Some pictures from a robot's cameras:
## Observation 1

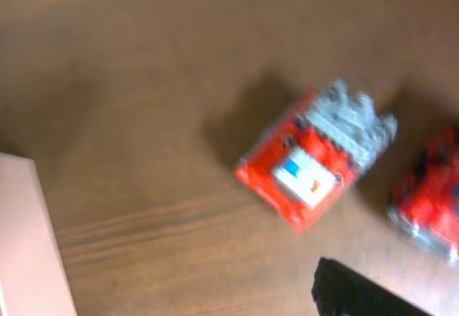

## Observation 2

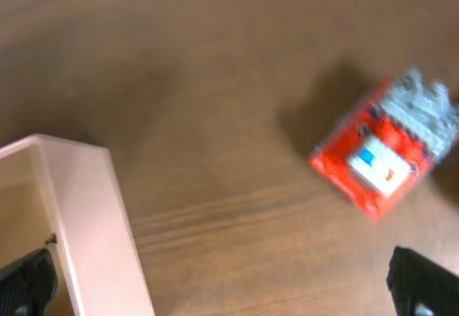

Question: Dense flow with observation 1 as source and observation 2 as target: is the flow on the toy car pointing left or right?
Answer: Right.

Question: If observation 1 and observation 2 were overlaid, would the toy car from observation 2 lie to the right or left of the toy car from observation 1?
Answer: Right.

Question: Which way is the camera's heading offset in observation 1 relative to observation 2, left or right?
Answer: Right.

